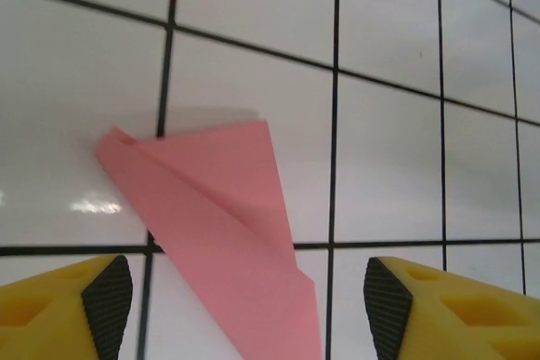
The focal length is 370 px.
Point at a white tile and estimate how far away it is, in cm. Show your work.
Position in the image: (45, 72)
Edge pixels: (55, 2), (55, 243)
Apparent size = 243 - 2 = 241 px
True size ≈ 9.5 cm
Distance from the camera = focal length · true size / apparent size = 370 · 9.5 / 241 = 14.6 cm
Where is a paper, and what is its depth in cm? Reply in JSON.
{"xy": [204, 190], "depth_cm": 16.9}
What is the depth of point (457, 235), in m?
0.254
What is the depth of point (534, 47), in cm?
33.4
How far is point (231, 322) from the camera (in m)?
0.169
